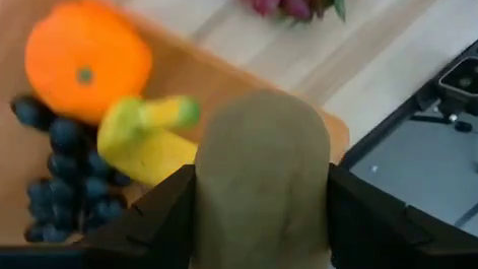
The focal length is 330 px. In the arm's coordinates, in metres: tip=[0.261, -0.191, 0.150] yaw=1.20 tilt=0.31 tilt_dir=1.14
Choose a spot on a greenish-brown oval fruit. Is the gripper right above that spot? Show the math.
Greenish-brown oval fruit: pixel (260, 258)
Where the gripper would land: (260, 176)
Error right in the picture: about -0.010 m
Error up in the picture: about -0.009 m
Picture right, in the arm's axes = (cos(yaw), sin(yaw)) = (cos(1.20), sin(1.20)) = (0.362, 0.932)
Picture up, in the arm's axes = (-sin(yaw), cos(yaw)) = (-0.932, 0.362)
Move = error right * picture right + error up * picture up = -0.010 * (0.362, 0.932) + (-0.009) * (-0.932, 0.362) = (0.005, -0.013) m
New position = tip + move = (0.261, -0.191) + (0.005, -0.013) = (0.266, -0.204) m
Length of the move = sqrt(0.005^2 + (-0.013)^2) = 0.014 m
Lined up (within 0.02 m)? 0.014 < 0.02, so yes
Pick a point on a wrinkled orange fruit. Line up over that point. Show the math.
Wrinkled orange fruit: pixel (88, 59)
Where the gripper would land: (260, 176)
Error right in the picture: about -0.059 m
Error up in the picture: about 0.023 m
Picture right, in the arm's axes = (cos(yaw), sin(yaw)) = (cos(1.20), sin(1.20)) = (0.362, 0.932)
Picture up, in the arm's axes = (-sin(yaw), cos(yaw)) = (-0.932, 0.362)
Move = error right * picture right + error up * picture up = -0.059 * (0.362, 0.932) + 0.023 * (-0.932, 0.362) = (-0.043, -0.047) m
New position = tip + move = (0.261, -0.191) + (-0.043, -0.047) = (0.218, -0.238) m
Length of the move = sqrt((-0.043)^2 + (-0.047)^2) = 0.064 m
Lined up before the move (within 0.02 m)? 0.064 >= 0.02, so no
